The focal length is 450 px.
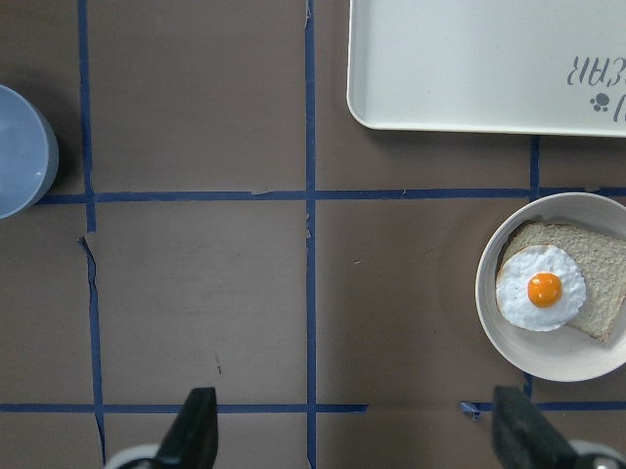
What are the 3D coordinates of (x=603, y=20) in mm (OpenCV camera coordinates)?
(304, -229, 477)

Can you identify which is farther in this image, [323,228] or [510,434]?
[323,228]

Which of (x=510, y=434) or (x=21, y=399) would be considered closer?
(x=510, y=434)

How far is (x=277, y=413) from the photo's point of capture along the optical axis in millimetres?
515

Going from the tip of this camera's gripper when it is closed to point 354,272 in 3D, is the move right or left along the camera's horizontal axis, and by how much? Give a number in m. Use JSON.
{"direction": "right", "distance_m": 0.031}

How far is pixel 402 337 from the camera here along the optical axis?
1.662 feet

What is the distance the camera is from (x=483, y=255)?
47.0 centimetres

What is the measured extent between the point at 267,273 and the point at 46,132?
0.872 ft

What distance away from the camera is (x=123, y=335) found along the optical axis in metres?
0.511

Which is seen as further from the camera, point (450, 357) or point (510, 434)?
point (450, 357)

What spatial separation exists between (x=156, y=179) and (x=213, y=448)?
0.404m

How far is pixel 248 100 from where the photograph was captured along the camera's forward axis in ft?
1.605

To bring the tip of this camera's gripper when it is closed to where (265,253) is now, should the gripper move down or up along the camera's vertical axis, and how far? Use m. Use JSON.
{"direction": "up", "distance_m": 0.038}

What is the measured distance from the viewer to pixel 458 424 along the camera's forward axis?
0.513 m

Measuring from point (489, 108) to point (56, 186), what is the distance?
1.570 feet

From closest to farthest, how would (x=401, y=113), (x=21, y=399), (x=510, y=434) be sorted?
(x=510, y=434), (x=401, y=113), (x=21, y=399)

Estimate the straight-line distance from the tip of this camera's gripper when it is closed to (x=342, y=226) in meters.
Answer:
0.345

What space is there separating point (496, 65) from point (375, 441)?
17.09 inches

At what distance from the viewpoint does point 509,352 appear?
485 millimetres

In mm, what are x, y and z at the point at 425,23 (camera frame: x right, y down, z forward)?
(117, -225, 479)

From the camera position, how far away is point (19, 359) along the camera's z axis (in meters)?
0.514

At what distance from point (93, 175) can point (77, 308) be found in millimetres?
150

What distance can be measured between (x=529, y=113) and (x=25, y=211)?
55.9 centimetres

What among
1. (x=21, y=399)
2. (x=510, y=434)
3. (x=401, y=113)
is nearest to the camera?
(x=510, y=434)

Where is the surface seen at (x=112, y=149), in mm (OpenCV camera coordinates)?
(-221, -95, 495)

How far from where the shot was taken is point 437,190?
49.4cm

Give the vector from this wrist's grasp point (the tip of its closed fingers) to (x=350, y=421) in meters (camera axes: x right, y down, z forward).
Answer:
(0.027, 0.153, 0.354)
